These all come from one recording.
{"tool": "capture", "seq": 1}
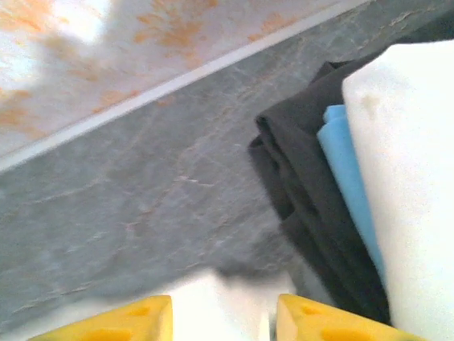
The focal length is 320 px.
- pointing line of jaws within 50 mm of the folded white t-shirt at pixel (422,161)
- no
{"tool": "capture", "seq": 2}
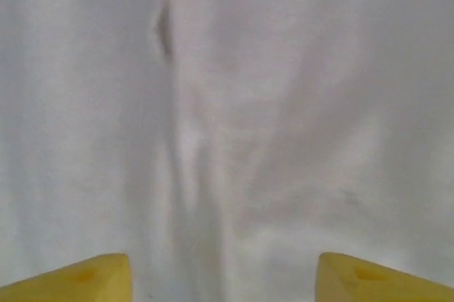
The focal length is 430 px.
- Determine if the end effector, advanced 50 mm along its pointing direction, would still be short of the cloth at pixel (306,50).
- yes
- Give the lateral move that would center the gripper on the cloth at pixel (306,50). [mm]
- right by 32 mm
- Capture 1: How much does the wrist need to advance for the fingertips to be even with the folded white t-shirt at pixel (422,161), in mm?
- 39 mm
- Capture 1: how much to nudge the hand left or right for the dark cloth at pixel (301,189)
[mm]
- right by 45 mm
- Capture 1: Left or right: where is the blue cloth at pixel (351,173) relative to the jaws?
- right
